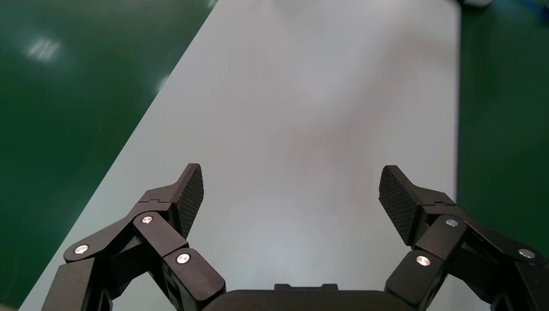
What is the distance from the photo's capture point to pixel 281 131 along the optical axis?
448mm

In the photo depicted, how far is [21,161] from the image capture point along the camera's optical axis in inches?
13.92

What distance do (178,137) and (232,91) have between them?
0.12 meters

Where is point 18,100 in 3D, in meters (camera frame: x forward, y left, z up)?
(0.383, 0.352, 0.081)

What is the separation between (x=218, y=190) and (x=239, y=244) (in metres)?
0.08

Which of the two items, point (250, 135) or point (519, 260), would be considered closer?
point (519, 260)

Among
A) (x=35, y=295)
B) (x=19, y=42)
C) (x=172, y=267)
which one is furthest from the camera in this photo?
(x=19, y=42)

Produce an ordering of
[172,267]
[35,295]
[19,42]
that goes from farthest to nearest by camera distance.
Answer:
1. [19,42]
2. [35,295]
3. [172,267]

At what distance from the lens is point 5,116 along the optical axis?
0.37 meters

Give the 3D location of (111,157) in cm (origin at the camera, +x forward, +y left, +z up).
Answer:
(37.9, 22.1, 0.3)

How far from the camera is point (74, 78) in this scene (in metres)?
0.41

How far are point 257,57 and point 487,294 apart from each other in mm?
471

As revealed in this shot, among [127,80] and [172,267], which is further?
[127,80]

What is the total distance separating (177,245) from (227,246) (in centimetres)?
28.7

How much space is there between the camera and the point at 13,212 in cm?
33.1

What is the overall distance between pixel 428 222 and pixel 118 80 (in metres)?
0.46

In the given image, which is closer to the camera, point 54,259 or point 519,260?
point 519,260

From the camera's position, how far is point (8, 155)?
35.3 centimetres

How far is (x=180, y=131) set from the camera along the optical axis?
0.41 m

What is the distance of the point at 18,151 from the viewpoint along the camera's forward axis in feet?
1.17

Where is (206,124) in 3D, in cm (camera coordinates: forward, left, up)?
(42.6, 10.4, 5.2)

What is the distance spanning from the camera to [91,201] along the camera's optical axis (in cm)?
35.2

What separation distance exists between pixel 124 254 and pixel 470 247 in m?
0.12
